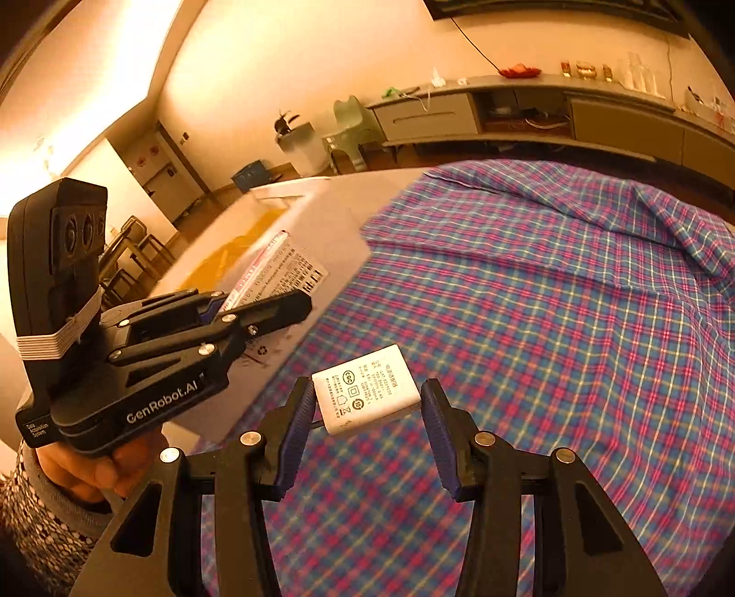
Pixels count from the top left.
Q1. Say the depth of the white charger at pixel (368,391). Roughly is fine.
A1. 115 mm.

Q2. Say the depth of the point at (365,143). Roughly is fine.
A2. 1803 mm.

Q3. Say the depth of the point at (480,271). Roughly is fine.
A3. 270 mm.

Q4. Say the depth of the point at (258,131). Roughly is fine.
A4. 2441 mm.

Q5. Say the depth of the point at (279,269). Roughly is fine.
A5. 143 mm.

Q6. Say the depth of the point at (397,91). Roughly is fine.
A6. 1355 mm.

Q7. In this picture, how far from the camera is the point at (274,312)? Roughly is fine.
A7. 140 mm.

Q8. From where this photo was taken, how far away is the point at (370,439)? Roughly is fine.
A8. 213 mm.

